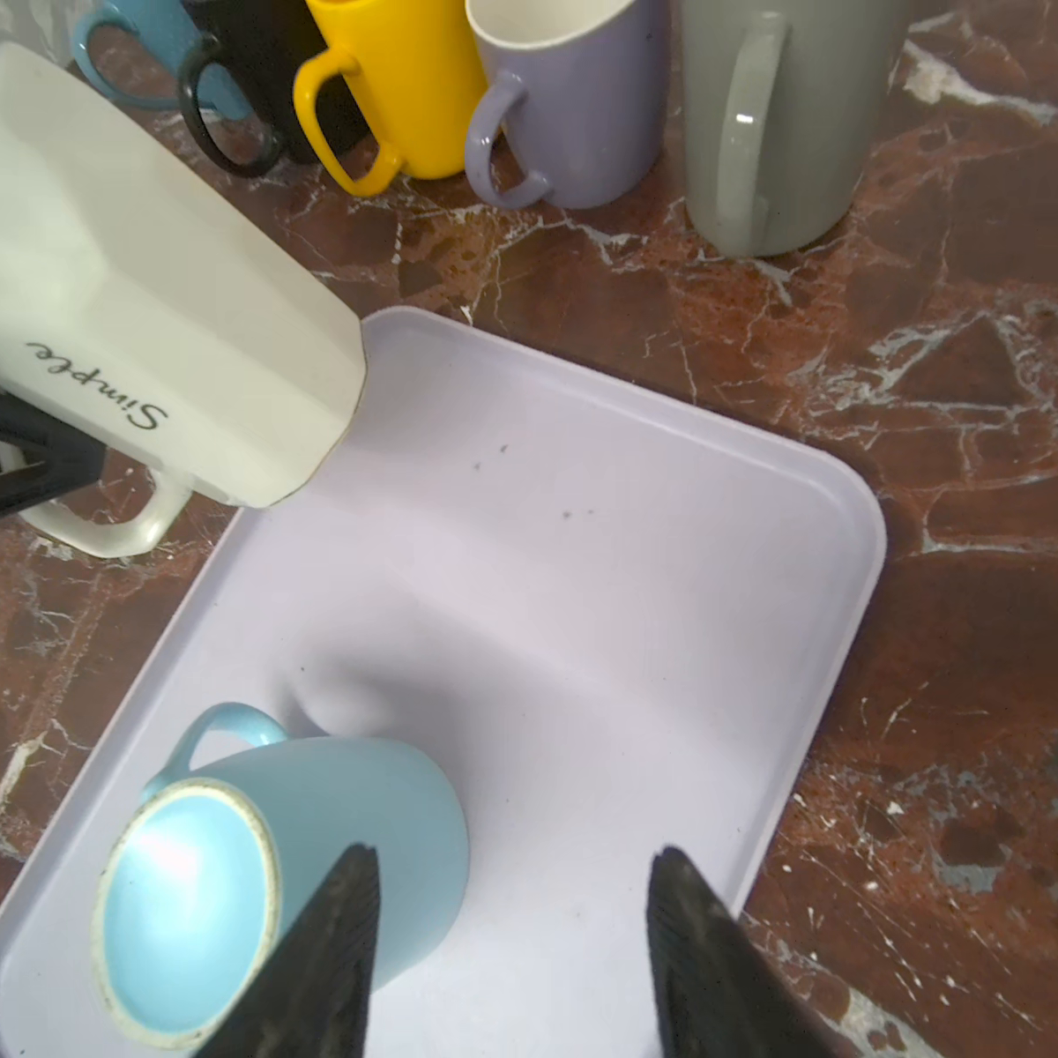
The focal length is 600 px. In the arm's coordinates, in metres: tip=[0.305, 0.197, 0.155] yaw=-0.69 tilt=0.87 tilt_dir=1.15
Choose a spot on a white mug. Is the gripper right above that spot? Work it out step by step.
White mug: pixel (82, 270)
Spot straight below the gripper: (612, 817)
Offset right in the image ≈ -0.096 m
Offset up in the image ≈ 0.120 m
Image right, in the arm's axes = (cos(yaw), sin(yaw)) = (cos(-0.69), sin(-0.69)) = (0.771, -0.637)
Image up, in the arm's axes = (-sin(yaw), cos(yaw)) = (0.637, 0.771)
Move = offset right · image right + offset up · image up = -0.096 · (0.771, -0.637) + 0.120 · (0.637, 0.771) = (0.002, 0.154) m
Target = tip + move = (0.305, 0.197) + (0.002, 0.154) = (0.307, 0.351) m
Length of the move = √(0.002² + 0.154²) = 0.154 m
Lined up (within 0.02 m)? 0.154 ≥ 0.02, so no
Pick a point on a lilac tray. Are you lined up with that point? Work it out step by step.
Lilac tray: pixel (558, 582)
Spot straight below the gripper: (612, 817)
Offset right in the image ≈ -0.017 m
Offset up in the image ≈ 0.086 m
Image right, in the arm's axes = (cos(yaw), sin(yaw)) = (cos(-0.69), sin(-0.69)) = (0.771, -0.637)
Image up, in the arm's axes = (-sin(yaw), cos(yaw)) = (0.637, 0.771)
Move = offset right · image right + offset up · image up = -0.017 · (0.771, -0.637) + 0.086 · (0.637, 0.771) = (0.042, 0.077) m
Target = tip + move = (0.305, 0.197) + (0.042, 0.077) = (0.347, 0.274) m
Length of the move = √(0.042² + 0.077²) = 0.088 m
Lined up (within 0.02 m)? 0.088 ≥ 0.02, so no
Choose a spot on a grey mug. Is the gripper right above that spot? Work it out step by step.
Grey mug: pixel (787, 63)
Spot straight below the gripper: (612, 817)
Offset right in the image ≈ 0.085 m
Offset up in the image ≈ 0.219 m
Image right, in the arm's axes = (cos(yaw), sin(yaw)) = (cos(-0.69), sin(-0.69)) = (0.771, -0.637)
Image up, in the arm's axes = (-sin(yaw), cos(yaw)) = (0.637, 0.771)
Move = offset right · image right + offset up · image up = 0.085 · (0.771, -0.637) + 0.219 · (0.637, 0.771) = (0.205, 0.115) m
Target = tip + move = (0.305, 0.197) + (0.205, 0.115) = (0.510, 0.312) m
Length of the move = √(0.205² + 0.115²) = 0.235 m
Lined up (within 0.02 m)? 0.235 ≥ 0.02, so no
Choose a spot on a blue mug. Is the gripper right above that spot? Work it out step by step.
Blue mug: pixel (229, 846)
Spot straight below the gripper: (612, 817)
Offset right in the image ≈ -0.086 m
Offset up in the image ≈ -0.002 m
Image right, in the arm's axes = (cos(yaw), sin(yaw)) = (cos(-0.69), sin(-0.69)) = (0.771, -0.637)
Image up, in the arm's axes = (-sin(yaw), cos(yaw)) = (0.637, 0.771)
Move = offset right · image right + offset up · image up = -0.086 · (0.771, -0.637) + (-0.002) · (0.637, 0.771) = (-0.068, 0.053) m
Target = tip + move = (0.305, 0.197) + (-0.068, 0.053) = (0.237, 0.250) m
Length of the move = √((-0.068)² + 0.053²) = 0.086 m
Lined up (within 0.02 m)? 0.086 ≥ 0.02, so no
